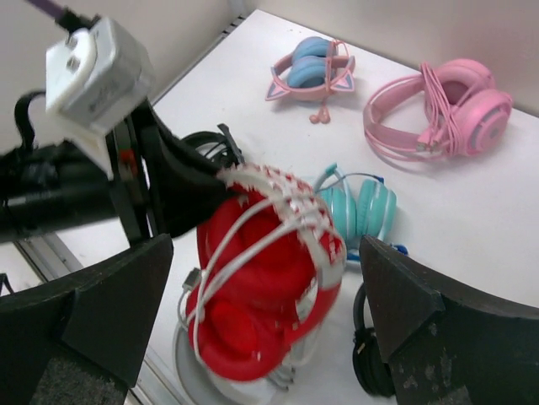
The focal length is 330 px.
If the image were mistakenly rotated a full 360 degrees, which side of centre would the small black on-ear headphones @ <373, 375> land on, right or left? right
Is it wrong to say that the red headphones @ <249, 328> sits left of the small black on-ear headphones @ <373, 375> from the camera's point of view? no
